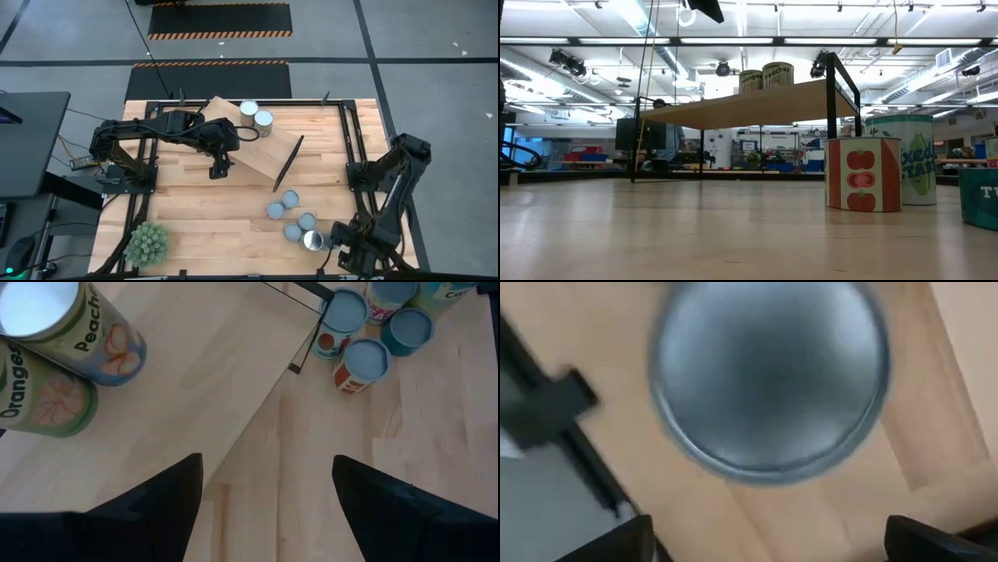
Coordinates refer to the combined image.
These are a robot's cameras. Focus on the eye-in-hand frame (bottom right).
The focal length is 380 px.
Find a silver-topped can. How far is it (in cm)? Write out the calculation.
Pixel: (769, 374)
Edges: (650, 368), (889, 368)
Size in the image = 889 - 650 = 239 px
Actual size ≈ 6.5 cm
Distance = focal length × actual size / size in the image = 380 × 6.5 / 239 = 10.3 cm
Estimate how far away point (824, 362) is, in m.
0.098
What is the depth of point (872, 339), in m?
0.097
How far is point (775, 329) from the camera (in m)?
0.097
